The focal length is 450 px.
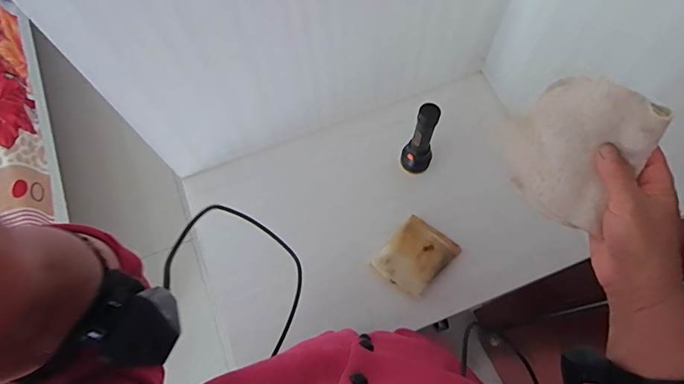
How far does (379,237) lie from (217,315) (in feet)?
0.932

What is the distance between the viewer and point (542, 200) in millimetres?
407

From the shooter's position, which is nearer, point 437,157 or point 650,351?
point 650,351

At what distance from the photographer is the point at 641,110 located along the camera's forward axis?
336mm

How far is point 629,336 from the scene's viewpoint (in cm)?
34.6

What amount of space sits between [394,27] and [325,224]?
1.074ft

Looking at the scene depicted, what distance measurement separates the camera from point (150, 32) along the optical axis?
480 mm

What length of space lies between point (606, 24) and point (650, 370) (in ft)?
1.259

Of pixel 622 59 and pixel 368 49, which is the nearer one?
pixel 622 59

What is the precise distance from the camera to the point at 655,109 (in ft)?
1.078

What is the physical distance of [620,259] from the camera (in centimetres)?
35.0

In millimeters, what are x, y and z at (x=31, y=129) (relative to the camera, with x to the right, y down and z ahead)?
(-863, -175, 1245)

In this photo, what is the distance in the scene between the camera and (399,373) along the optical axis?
34.2 centimetres

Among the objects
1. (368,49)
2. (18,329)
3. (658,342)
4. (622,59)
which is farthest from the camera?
(368,49)

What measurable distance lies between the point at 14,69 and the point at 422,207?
130.8 cm

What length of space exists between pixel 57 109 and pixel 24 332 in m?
1.784

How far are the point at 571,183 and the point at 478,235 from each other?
32.1 cm

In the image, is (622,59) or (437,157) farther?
(437,157)

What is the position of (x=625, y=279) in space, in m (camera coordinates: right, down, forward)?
(0.221, 0.068, 0.349)

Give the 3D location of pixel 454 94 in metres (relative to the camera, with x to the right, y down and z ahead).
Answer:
(0.198, -0.172, 0.786)

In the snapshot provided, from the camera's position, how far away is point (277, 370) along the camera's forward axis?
0.342m

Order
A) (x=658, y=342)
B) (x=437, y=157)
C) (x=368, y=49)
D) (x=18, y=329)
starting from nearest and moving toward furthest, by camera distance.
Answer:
1. (x=18, y=329)
2. (x=658, y=342)
3. (x=368, y=49)
4. (x=437, y=157)

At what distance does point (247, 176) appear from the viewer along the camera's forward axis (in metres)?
0.751
